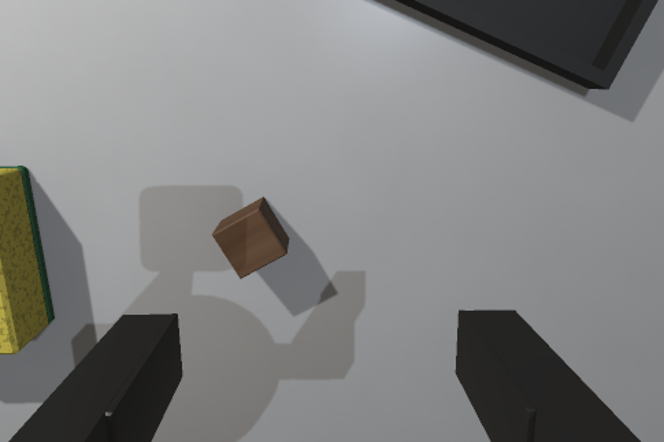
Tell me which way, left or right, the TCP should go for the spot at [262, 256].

left

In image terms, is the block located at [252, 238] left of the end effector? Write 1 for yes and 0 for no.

1

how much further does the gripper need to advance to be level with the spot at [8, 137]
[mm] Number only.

138

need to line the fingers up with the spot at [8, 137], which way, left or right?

left

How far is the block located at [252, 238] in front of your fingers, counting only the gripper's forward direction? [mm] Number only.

113

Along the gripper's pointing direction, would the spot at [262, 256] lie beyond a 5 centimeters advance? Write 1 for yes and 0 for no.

1

